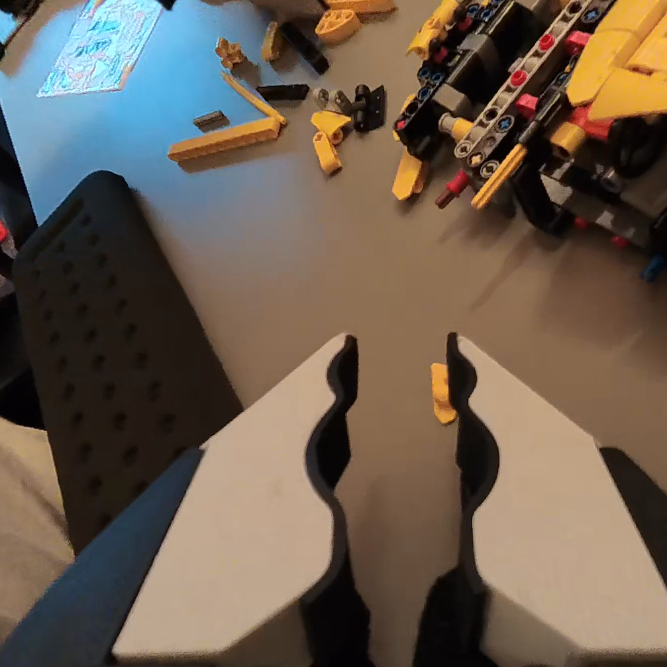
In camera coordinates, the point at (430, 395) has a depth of 20.1 centimeters.
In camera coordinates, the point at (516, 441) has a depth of 9.1 centimeters.
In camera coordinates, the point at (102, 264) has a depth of 33.6 centimeters.
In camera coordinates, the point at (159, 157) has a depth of 38.8 centimeters.
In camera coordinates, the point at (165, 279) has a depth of 31.1 centimeters.
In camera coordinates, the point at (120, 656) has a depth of 6.3 centimeters.
